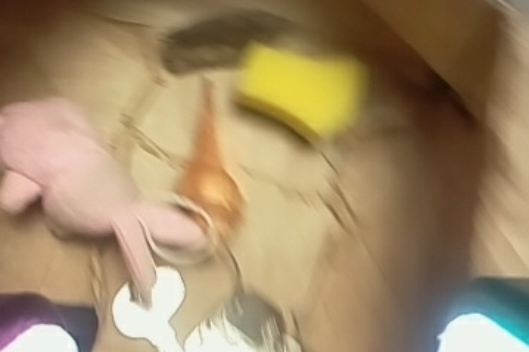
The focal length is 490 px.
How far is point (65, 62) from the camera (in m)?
0.24
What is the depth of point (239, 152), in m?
0.24
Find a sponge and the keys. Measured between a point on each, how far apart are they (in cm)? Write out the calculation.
Sponge: pixel (302, 87), depth: about 23.3 cm
Keys: pixel (224, 348), depth: about 22.0 cm
Gap across the image: about 12.6 cm
Depth gap = 23.3 - 22.0 = 1.3 cm
Straight-line distance = sqrt(gap across the image^2 + depth gap^2) = sqrt(12.6^2 + 1.3^2) = 12.7 cm
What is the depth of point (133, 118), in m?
0.24
